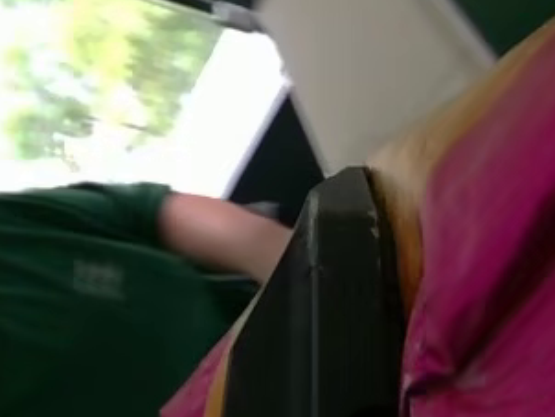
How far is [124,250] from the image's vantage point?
0.839m

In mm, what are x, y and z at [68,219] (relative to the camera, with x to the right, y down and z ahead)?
(-243, 11, 862)

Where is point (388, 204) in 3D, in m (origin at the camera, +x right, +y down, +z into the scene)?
(0.013, -0.001, 0.084)

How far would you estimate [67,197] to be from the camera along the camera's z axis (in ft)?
2.895

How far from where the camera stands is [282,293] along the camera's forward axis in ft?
0.241

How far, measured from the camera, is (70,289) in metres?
0.789

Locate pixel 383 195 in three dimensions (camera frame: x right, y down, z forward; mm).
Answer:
(13, -2, 88)

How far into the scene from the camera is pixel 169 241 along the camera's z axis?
0.923 metres

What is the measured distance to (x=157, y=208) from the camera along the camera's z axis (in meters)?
0.933

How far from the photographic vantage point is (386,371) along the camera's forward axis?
0.213 feet

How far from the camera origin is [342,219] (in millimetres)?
78

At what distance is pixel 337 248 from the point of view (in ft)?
0.240
